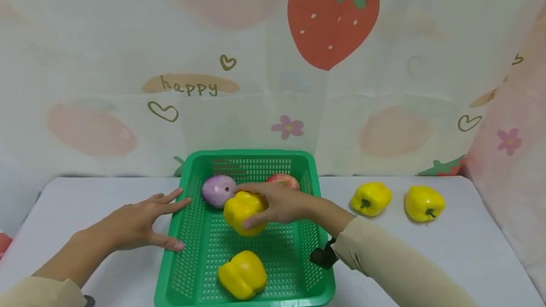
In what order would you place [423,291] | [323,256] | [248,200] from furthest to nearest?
[248,200] > [323,256] > [423,291]

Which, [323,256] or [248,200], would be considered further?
[248,200]

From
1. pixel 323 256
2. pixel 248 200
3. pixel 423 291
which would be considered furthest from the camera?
pixel 248 200

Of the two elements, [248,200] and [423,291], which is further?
[248,200]

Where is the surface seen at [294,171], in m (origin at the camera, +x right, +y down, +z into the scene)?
(0.048, 0.047, 0.712)

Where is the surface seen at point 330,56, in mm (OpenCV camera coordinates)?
(92, -173, 500)

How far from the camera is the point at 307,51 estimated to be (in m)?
0.508

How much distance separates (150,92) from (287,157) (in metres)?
0.304

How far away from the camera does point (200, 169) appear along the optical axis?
2.257 feet

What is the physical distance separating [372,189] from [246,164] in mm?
285

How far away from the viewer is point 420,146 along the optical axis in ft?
2.253

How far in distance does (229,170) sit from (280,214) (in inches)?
10.63

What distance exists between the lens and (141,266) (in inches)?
23.65

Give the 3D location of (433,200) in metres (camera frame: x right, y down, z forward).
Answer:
(0.347, 0.112, 0.651)

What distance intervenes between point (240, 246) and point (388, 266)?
1.243ft

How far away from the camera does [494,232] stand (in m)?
0.659

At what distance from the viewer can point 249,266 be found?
1.782 ft

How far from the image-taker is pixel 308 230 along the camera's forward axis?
2.132 ft

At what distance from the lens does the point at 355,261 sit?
15.51 inches

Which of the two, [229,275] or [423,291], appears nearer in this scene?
[423,291]

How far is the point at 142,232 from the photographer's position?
1.599 feet

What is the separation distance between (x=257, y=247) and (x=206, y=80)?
371mm

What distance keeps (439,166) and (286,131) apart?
39.8 cm
